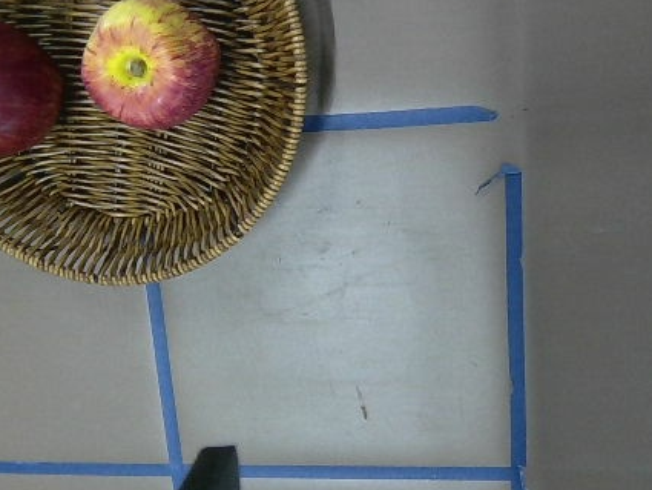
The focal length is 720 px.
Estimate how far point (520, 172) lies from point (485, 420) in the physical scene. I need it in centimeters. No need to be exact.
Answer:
16 centimeters
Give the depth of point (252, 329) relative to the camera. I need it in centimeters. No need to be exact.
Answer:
48 centimeters
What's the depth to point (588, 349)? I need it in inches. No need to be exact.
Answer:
17 inches
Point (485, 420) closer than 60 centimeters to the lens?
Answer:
yes
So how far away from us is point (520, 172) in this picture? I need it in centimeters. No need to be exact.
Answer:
41 centimeters
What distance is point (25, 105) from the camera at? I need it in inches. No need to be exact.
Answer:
16 inches
